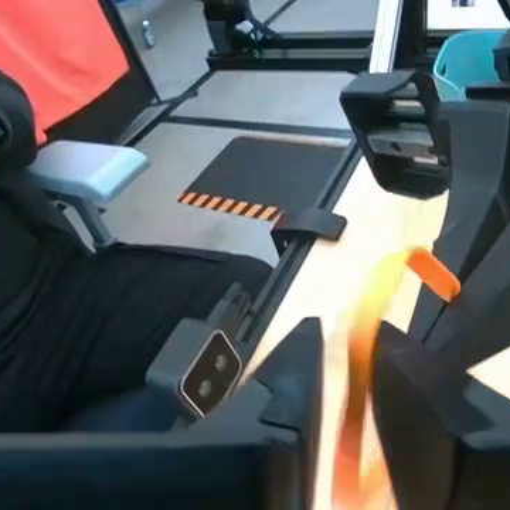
Does reaching the teal basket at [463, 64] mean moving the hand left or right?
Right.

How far forward of the tool tip is the teal basket, along the tool axis?
392 mm.

Based on the hand-eye camera, up or down to aim at the teal basket?
Up.

